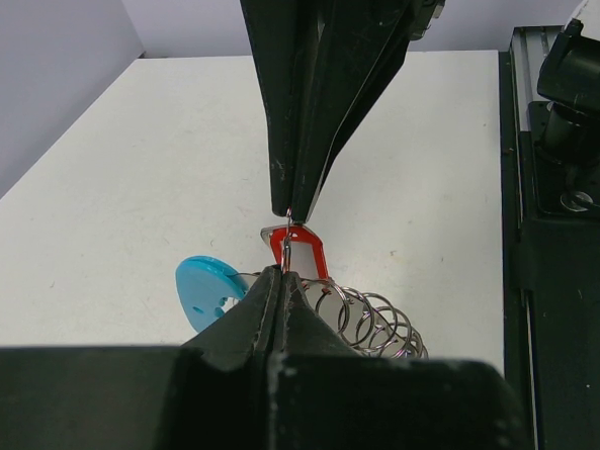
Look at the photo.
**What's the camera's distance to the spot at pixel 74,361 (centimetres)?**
3.3 cm from the camera.

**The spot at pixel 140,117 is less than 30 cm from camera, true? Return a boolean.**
False

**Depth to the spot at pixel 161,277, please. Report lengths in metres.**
About 0.455 m.

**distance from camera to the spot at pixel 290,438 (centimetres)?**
Around 2.9 cm.

